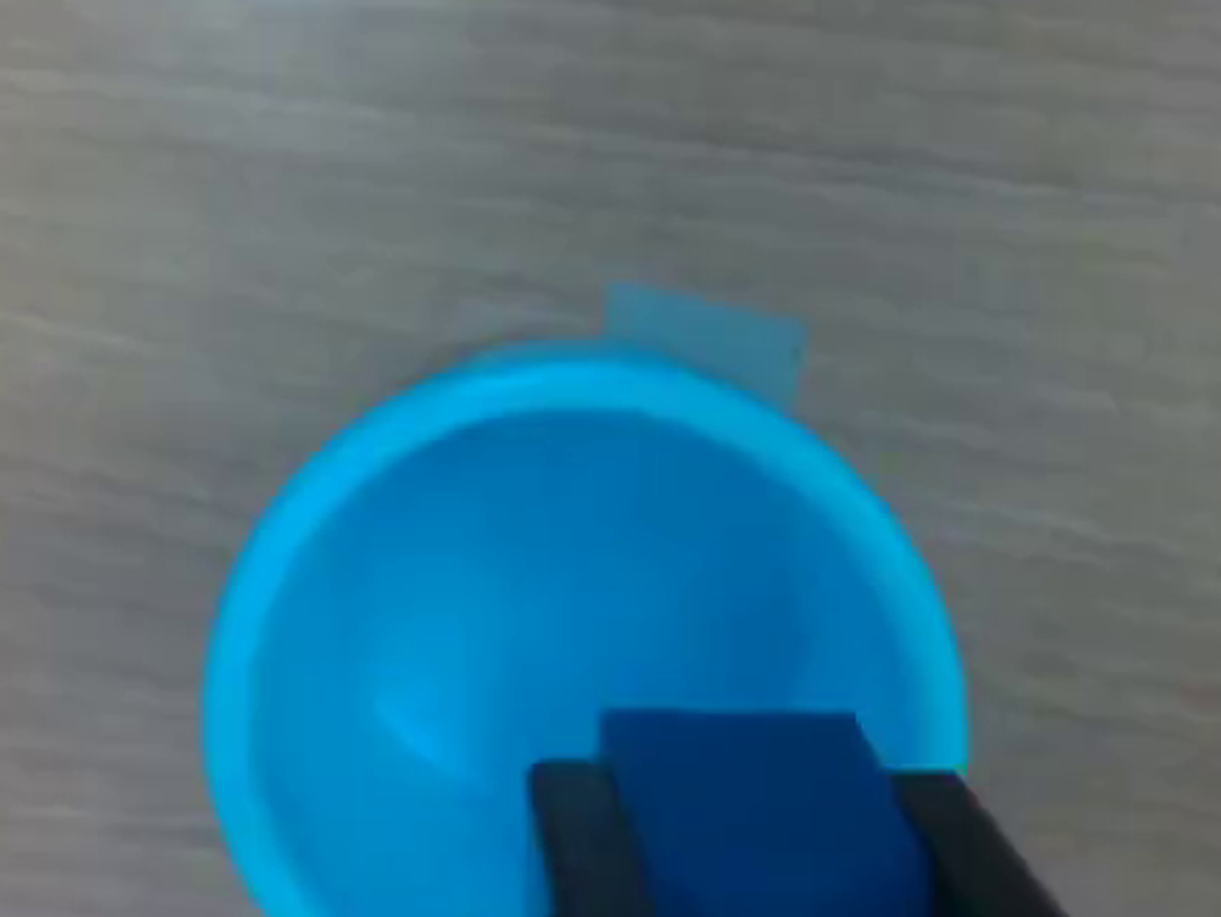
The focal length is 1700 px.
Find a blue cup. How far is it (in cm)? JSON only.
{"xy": [561, 536], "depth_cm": 29.2}
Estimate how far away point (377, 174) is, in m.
0.293
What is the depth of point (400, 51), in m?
0.290
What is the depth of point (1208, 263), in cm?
28.3
